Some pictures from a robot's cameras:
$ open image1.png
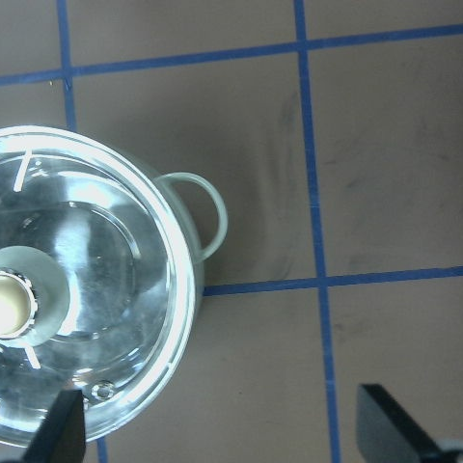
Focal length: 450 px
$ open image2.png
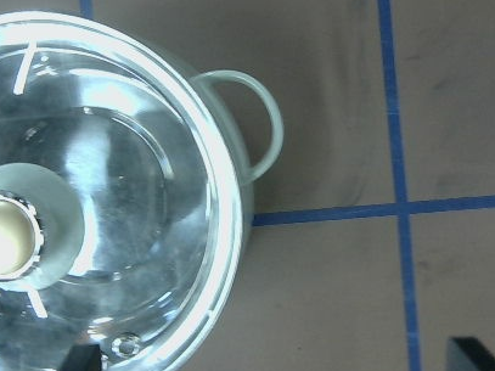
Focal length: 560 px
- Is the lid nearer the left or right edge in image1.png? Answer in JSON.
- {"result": "left"}
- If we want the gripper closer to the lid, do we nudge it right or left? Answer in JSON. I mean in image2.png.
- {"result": "left"}
